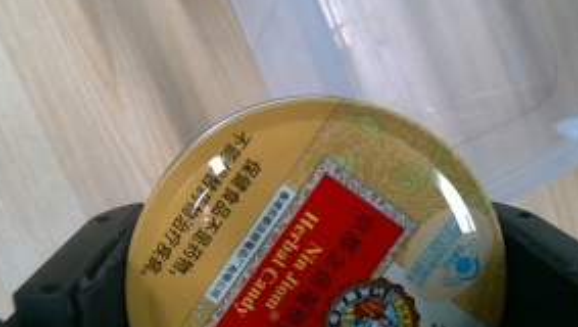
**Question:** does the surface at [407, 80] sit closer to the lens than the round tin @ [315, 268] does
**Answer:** nope

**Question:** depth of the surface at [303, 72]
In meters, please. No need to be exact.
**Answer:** about 0.25 m

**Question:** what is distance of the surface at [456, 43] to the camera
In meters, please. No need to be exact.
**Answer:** about 0.27 m

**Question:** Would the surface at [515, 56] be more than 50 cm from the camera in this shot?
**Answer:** nope

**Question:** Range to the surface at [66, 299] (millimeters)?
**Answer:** about 60 mm

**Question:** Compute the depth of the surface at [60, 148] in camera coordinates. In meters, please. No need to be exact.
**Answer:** about 0.21 m

